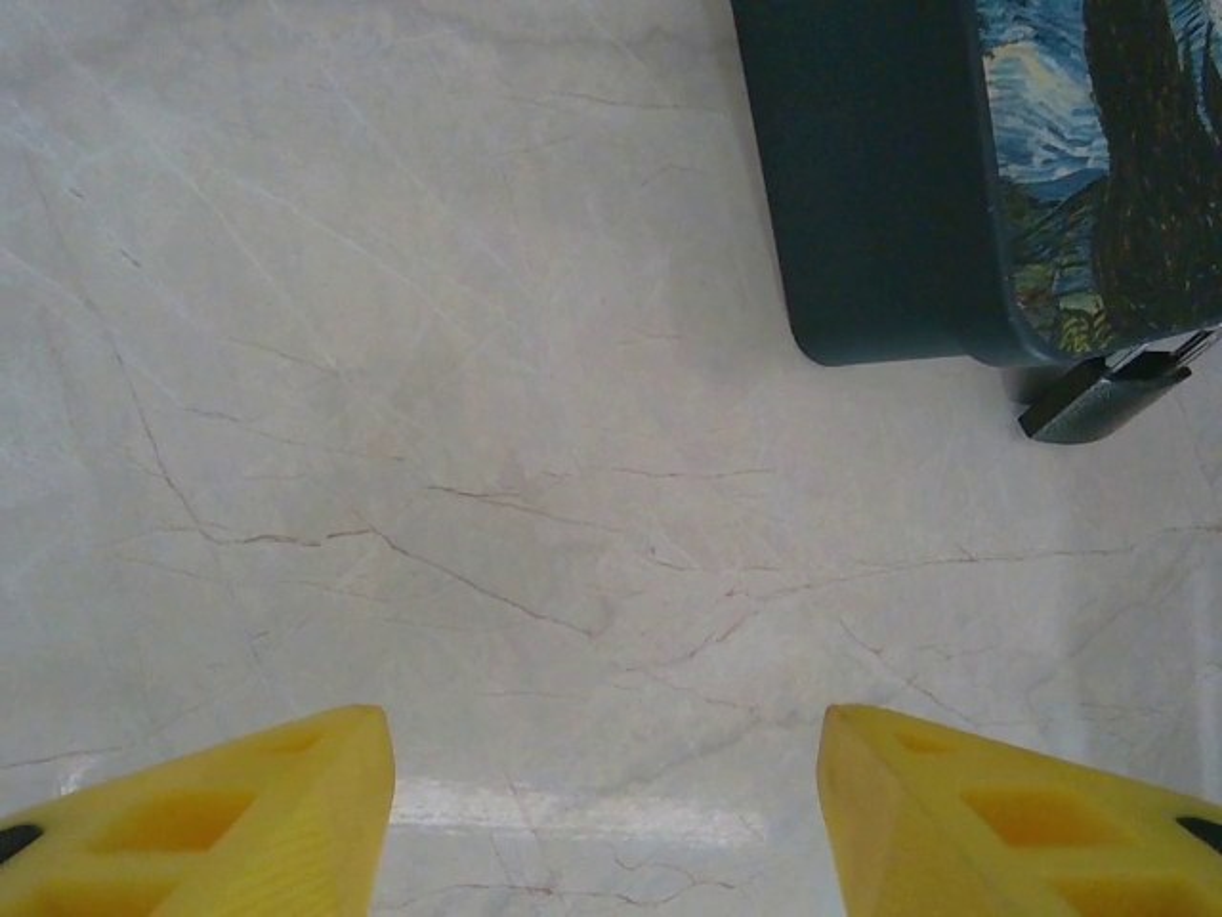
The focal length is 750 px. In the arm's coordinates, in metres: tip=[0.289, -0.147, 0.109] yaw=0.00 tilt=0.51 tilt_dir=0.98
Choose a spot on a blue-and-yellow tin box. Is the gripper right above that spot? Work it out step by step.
Blue-and-yellow tin box: at (898, 172)
Spot straight below the gripper: (490, 593)
Error right in the picture ≈ 0.069 m
Error up in the picture ≈ 0.087 m
Picture right, in the arm's axes = (cos(yaw), sin(yaw)) = (cos(0.00), sin(0.00)) = (1.000, 0.000)
Picture up, in the arm's axes = (-sin(yaw), cos(yaw)) = (0.000, 1.000)
Move = error right × picture right + error up × picture up = 0.069 × (1.000, 0.000) + 0.087 × (0.000, 1.000) = (0.069, 0.087) m
Goal = tip + move = (0.289, -0.147) + (0.069, 0.087) = (0.358, -0.060) m
Distance to move = √(0.069² + 0.087²) = 0.111 m
Lined up (within 0.02 m)? 0.111 ≥ 0.02, so no
